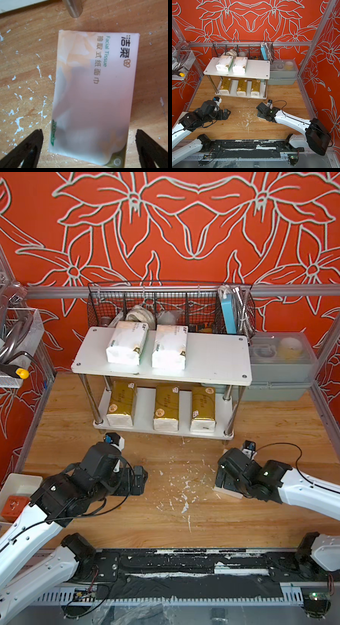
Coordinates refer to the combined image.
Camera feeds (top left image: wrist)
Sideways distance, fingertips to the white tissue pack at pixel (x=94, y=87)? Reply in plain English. The off-center distance of the white tissue pack at pixel (x=94, y=87) from the gripper centerline is 0.3 cm to the right.
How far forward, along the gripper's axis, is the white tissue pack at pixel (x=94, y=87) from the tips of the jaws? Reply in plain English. Moving straight along its axis, the tool tip reaches the level of the white tissue pack at pixel (x=94, y=87) after 2.2 cm.
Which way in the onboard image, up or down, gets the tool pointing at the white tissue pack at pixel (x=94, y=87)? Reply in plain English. In this camera frame, the fingers aim at the white tissue pack at pixel (x=94, y=87) once they move up.
